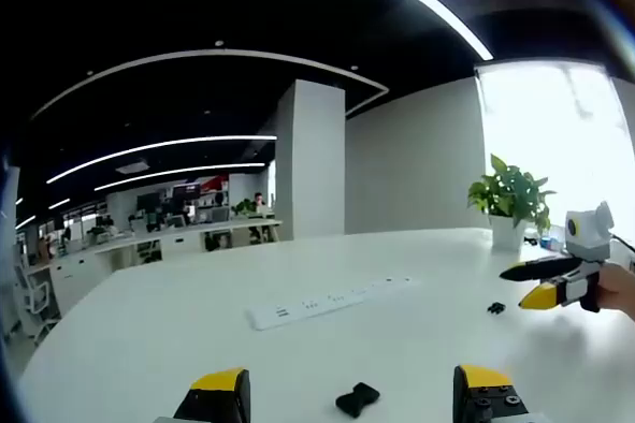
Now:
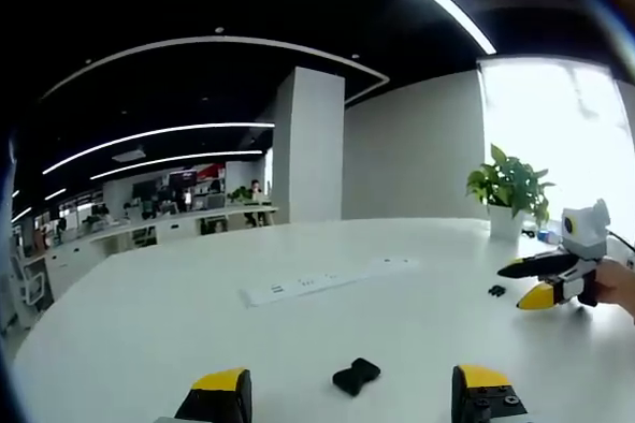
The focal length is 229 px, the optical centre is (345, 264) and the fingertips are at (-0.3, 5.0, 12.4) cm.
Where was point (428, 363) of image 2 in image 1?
[427, 383]
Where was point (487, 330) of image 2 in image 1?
[486, 347]
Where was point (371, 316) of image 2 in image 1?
[372, 339]
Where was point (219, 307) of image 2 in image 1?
[226, 329]
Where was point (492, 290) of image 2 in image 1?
[492, 307]
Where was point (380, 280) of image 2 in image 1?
[382, 301]
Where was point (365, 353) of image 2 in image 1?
[366, 379]
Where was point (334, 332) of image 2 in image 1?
[337, 356]
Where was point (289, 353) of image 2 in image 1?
[294, 377]
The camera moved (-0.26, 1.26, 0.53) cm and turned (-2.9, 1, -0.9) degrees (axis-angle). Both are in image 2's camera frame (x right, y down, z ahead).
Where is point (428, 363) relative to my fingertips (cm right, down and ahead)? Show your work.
Match in image 1: (427, 383)
Lens distortion: too large to triangulate
Depth by eye ~ 15.4 cm
Right of the camera ~ 6.3 cm
Down from the camera ~ 7.5 cm
From the fingertips = (right, down, depth) - fingertips = (6.3, 7.5, 15.4) - (-0.3, 5.0, 12.4) = (6.6, 2.5, 3.0) cm
Between the fingers? no
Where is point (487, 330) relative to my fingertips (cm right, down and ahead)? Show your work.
Match in image 1: (486, 347)
Lens distortion: too large to triangulate
Depth by eye ~ 18.8 cm
Right of the camera ~ 14.1 cm
Down from the camera ~ 6.5 cm
From the fingertips = (right, down, depth) - fingertips = (14.1, 6.5, 18.8) - (-0.3, 5.0, 12.4) = (14.4, 1.5, 6.4) cm
Between the fingers? no
